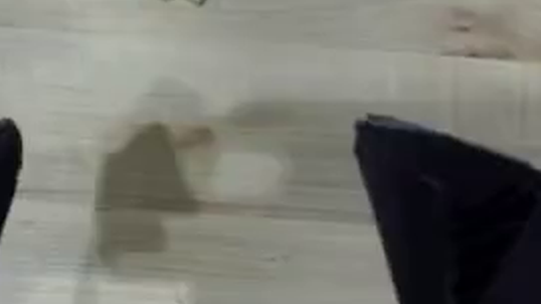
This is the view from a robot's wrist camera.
Q: I want to know how far the surface at <147, 224> is from the camera.
A: 0.383 metres
Q: What's the length of the vector from the surface at <208, 228> to the surface at <186, 244>?
A: 0.014 metres
Q: How far back from the lens is the surface at <186, 244>?
A: 0.385 metres
Q: How far does the surface at <208, 228> lie from the point of view of this shot?
A: 0.386 metres
Q: What's the spatial distance between the surface at <272, 73> and the surface at <173, 272>?
A: 0.116 metres
Q: If I'm looking through this camera, how far away is the surface at <316, 17>?
A: 0.394 metres
